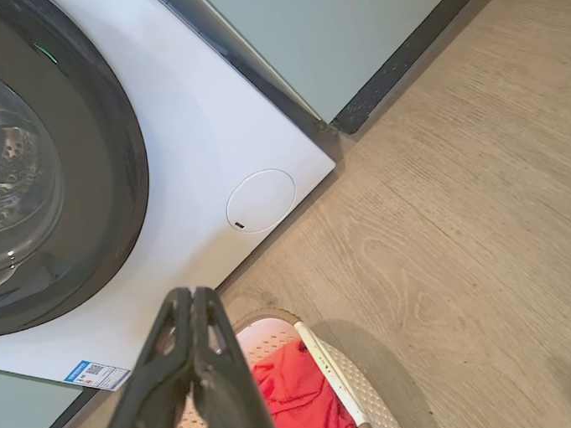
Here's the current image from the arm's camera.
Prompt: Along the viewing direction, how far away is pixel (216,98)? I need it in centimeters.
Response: 51.2

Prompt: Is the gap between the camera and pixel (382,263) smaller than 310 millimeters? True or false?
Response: False

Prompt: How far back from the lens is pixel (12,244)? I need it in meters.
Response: 0.494

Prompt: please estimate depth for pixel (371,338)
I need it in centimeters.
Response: 55.3

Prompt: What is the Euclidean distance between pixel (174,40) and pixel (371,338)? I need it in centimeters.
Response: 43.2

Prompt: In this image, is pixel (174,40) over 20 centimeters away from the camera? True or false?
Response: True

